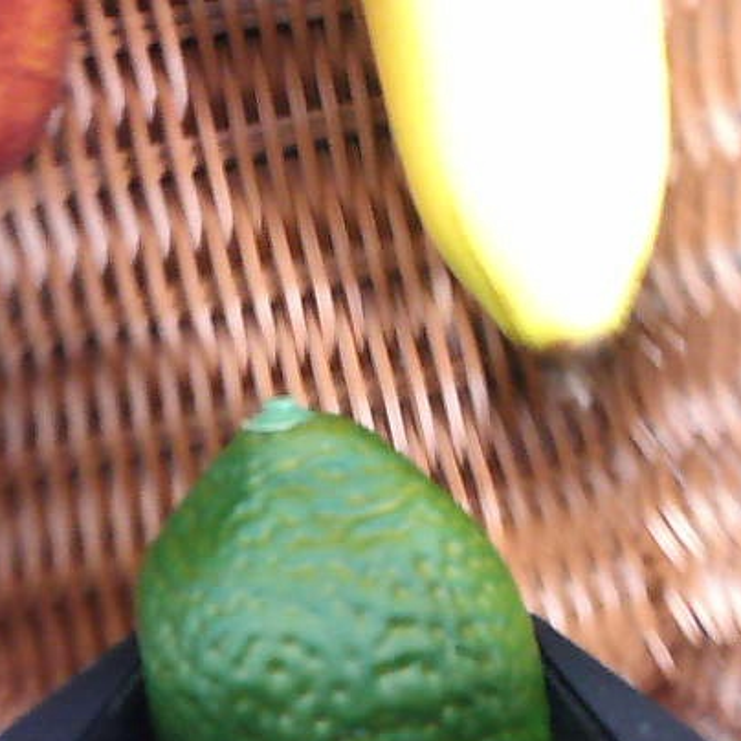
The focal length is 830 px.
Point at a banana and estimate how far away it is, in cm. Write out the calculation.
Location: (529, 158)
Opposite edges: (406, 174), (668, 174)
Size in pixels = 668 - 406 = 262 px
True size ≈ 3.9 cm
Distance = focal length * true size / size in pixels = 830 * 3.9 / 262 = 12.4 cm
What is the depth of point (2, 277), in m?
0.153
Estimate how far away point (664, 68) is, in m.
0.125
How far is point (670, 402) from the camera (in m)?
0.148
